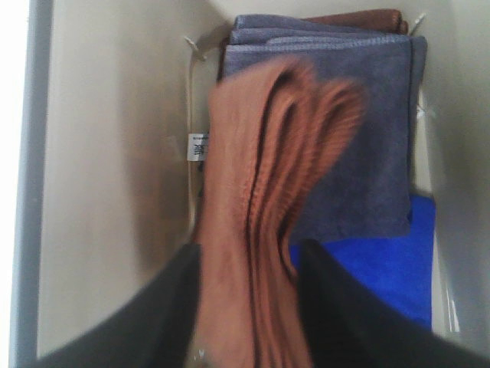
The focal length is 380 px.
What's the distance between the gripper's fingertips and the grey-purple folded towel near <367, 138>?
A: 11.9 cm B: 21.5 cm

B

